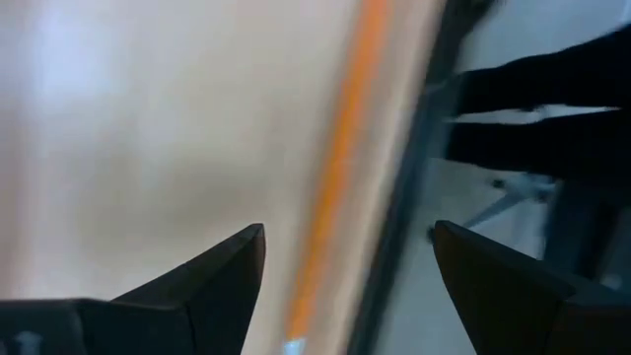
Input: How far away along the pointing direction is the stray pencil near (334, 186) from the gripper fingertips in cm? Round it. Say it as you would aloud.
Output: three centimetres
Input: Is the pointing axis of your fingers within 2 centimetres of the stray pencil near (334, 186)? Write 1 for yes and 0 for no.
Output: 1
